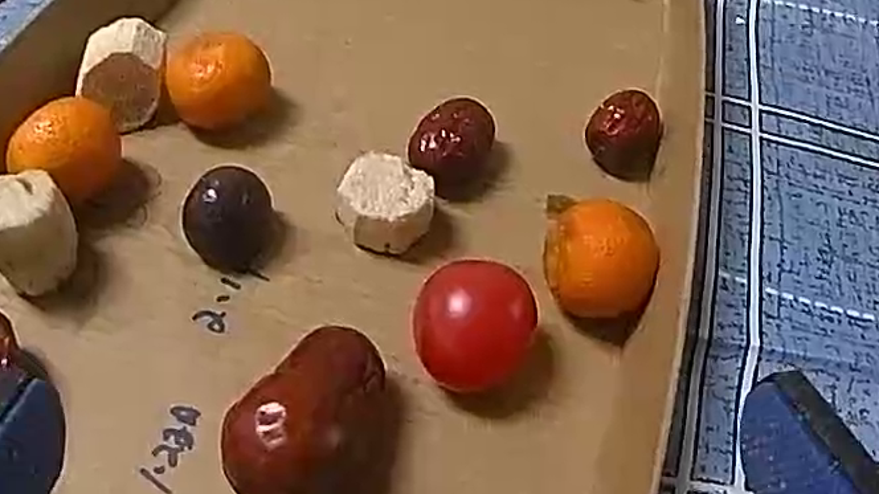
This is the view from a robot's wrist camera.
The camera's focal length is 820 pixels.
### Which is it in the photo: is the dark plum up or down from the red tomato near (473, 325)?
Up

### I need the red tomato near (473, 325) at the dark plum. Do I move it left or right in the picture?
Left

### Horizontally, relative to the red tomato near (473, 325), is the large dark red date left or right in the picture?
Left

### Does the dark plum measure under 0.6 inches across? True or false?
False

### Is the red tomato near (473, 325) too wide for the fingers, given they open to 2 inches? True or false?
False

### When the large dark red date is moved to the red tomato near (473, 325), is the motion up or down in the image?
Up

